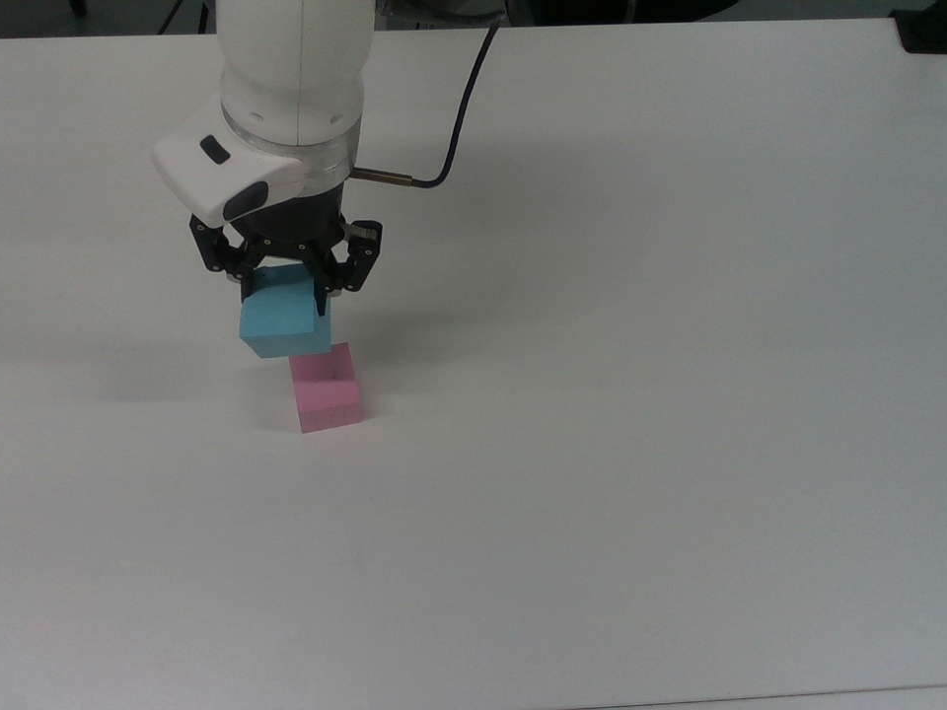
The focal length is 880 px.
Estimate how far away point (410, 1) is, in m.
0.54
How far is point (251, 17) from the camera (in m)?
0.45
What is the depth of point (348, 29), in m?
0.46
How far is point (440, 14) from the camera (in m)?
0.56
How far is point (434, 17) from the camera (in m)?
0.56
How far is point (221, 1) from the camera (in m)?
0.46
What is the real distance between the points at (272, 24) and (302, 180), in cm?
11.5
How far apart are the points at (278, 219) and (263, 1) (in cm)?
17.0
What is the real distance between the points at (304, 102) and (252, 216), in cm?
11.9
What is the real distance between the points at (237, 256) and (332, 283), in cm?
7.7
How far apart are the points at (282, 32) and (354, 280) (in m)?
0.25
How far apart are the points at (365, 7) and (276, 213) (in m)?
0.16
